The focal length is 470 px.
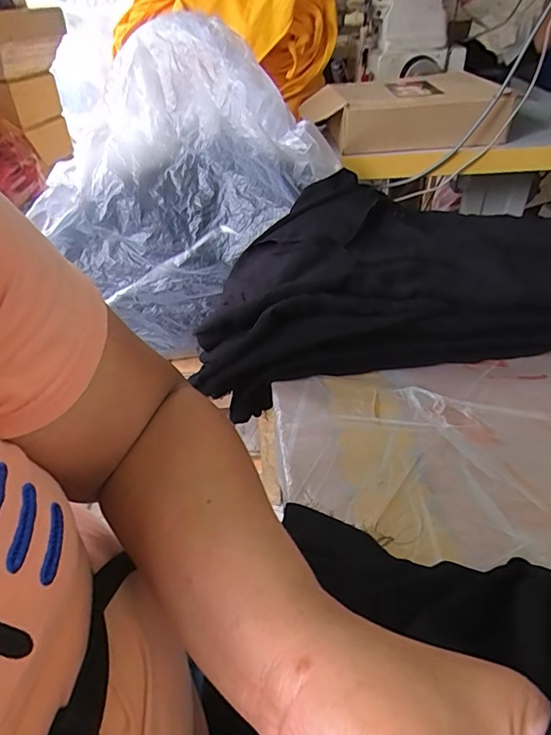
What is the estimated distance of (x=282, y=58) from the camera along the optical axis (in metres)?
0.950

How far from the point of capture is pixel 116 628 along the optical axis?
244 mm

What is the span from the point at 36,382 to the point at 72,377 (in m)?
0.015

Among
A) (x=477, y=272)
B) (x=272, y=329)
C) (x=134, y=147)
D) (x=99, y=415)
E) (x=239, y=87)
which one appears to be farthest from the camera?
(x=134, y=147)

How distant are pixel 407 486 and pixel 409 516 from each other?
29mm

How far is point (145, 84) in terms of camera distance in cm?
70.1

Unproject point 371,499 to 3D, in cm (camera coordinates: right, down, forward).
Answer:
(7.4, 10.2, 35.9)

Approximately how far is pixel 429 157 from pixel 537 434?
51.2cm

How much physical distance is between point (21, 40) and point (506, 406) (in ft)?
6.183

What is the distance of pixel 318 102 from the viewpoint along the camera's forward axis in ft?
2.823

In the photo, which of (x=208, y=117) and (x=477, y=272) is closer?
(x=477, y=272)

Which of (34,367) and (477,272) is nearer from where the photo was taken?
(34,367)

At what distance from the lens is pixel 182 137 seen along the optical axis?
0.713m

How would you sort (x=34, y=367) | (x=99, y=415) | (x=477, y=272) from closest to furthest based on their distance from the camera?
(x=34, y=367), (x=99, y=415), (x=477, y=272)

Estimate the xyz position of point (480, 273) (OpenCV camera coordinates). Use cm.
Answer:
(23.1, -10.5, 52.4)

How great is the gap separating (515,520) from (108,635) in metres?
0.281

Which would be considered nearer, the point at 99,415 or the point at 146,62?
the point at 99,415

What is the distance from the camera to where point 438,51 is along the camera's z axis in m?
0.841

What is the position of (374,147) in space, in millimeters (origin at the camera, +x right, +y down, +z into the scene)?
(164, -366, 775)

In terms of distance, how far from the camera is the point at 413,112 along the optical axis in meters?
0.699

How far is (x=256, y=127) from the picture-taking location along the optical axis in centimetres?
64.4

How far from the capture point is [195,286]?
2.408 ft

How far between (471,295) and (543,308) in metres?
0.075
